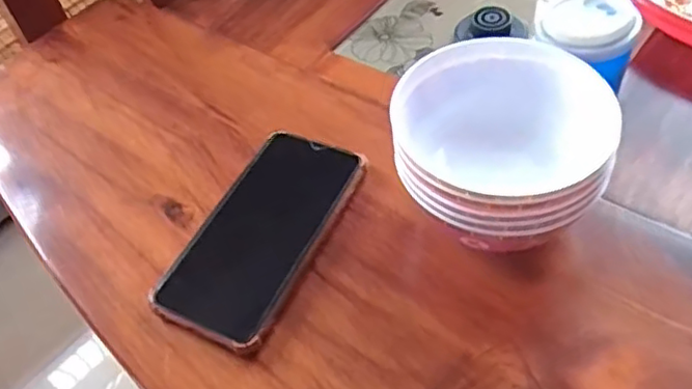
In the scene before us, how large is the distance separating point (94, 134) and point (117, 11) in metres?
0.171

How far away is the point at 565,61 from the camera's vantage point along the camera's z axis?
39.1 cm

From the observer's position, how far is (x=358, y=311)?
1.253 ft

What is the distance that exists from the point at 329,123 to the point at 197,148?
0.326 feet

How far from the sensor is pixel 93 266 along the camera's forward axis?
423 millimetres

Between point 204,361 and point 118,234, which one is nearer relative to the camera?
point 204,361

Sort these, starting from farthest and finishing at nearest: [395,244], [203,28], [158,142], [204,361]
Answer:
[203,28] > [158,142] > [395,244] > [204,361]

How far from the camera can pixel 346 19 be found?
22.53 inches

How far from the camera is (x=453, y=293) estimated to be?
386mm

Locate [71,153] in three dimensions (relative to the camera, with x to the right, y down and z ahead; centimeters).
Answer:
(-21.0, -3.2, 49.6)

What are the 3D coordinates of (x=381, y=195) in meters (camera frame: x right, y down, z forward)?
(0.023, 0.001, 0.437)

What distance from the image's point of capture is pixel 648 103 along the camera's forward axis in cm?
47.3

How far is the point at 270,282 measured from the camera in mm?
384

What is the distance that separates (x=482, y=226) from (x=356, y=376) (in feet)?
0.334

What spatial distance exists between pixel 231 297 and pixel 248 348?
0.103 feet

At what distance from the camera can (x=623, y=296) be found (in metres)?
0.378

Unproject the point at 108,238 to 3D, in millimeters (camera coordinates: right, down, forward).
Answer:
(-158, 29, 435)

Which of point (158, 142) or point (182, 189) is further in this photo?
point (158, 142)

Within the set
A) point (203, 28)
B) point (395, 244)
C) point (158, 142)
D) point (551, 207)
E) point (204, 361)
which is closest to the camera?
point (551, 207)

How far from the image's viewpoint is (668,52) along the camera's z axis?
50.8 centimetres

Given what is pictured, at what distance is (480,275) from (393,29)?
0.247m

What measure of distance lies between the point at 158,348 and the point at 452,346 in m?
0.165

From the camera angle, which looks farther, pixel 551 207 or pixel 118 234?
pixel 118 234
